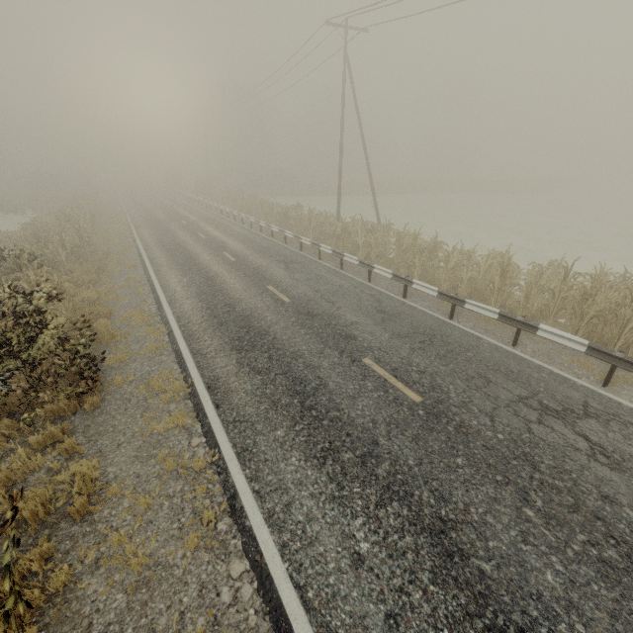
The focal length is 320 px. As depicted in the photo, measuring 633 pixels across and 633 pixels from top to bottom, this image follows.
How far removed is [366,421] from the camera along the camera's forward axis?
19.2ft

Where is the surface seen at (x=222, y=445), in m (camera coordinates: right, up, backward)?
(-1.65, -2.26, -5.54)

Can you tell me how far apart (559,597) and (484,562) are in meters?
0.75

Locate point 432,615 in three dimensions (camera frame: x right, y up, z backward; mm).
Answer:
(1246, -3207, -3393)

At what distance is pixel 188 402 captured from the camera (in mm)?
6738

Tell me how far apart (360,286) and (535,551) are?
9415mm

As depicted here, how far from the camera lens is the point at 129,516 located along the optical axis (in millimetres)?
4598

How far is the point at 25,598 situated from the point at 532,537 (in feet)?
19.8

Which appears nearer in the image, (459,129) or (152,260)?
(152,260)

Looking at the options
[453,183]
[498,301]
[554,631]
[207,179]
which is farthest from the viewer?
[207,179]

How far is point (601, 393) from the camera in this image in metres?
6.67

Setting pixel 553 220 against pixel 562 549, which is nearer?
pixel 562 549

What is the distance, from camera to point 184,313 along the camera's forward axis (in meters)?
10.3

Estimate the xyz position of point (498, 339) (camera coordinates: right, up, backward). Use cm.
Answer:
(515, -66, -893)

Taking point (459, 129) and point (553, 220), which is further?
point (459, 129)

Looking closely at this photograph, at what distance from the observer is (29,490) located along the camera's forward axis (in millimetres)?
4867

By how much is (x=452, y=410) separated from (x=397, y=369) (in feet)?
5.07

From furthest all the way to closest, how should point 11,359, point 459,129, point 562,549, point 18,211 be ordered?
point 459,129, point 18,211, point 11,359, point 562,549

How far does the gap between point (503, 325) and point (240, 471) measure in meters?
8.39
